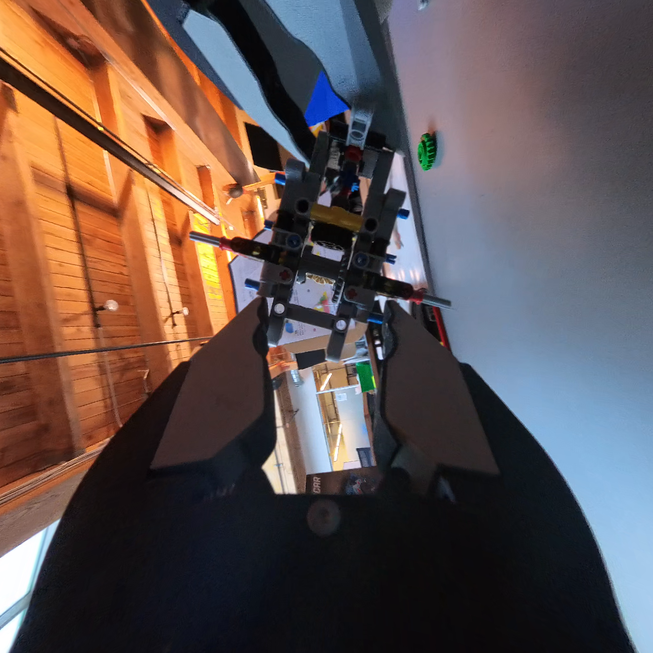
- Compared with the spot at pixel (351, 178), is the spot at pixel (144, 131) closer to the camera? (yes/no)
- No.
- Let me know the depth of the spot at pixel (405, 263).
- Approximately 312 mm.
- What's the depth to the spot at pixel (12, 99)?
- Roughly 2335 mm from the viewpoint.
